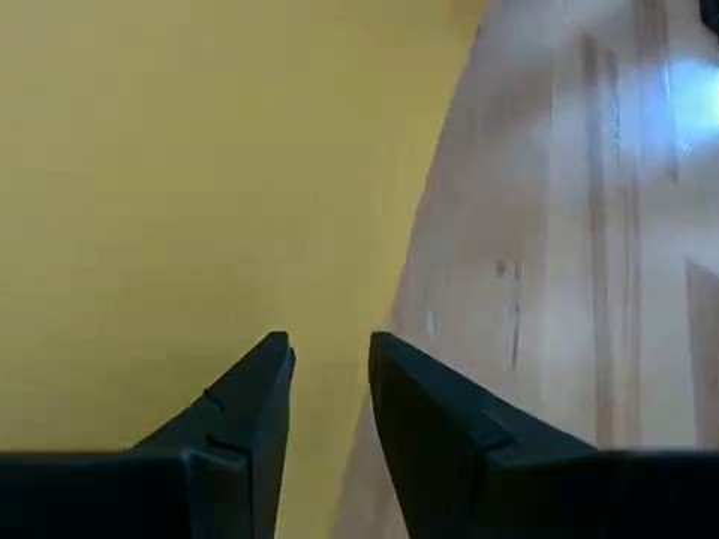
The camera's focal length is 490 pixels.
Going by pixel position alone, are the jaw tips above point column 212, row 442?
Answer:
yes
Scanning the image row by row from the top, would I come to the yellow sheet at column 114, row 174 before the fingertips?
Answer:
yes
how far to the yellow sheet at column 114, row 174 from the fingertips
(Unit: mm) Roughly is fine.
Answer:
66
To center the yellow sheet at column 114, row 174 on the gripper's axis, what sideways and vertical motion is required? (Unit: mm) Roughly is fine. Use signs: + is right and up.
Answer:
(-51, 39)
